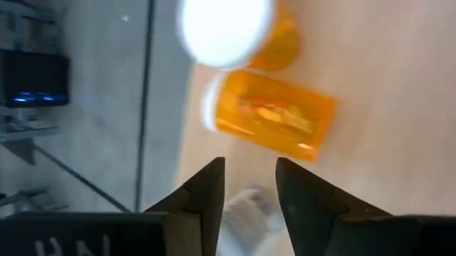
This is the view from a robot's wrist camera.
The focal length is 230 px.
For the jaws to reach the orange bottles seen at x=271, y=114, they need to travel 17 millimeters to the right, 13 millimeters up and 52 millimeters forward.
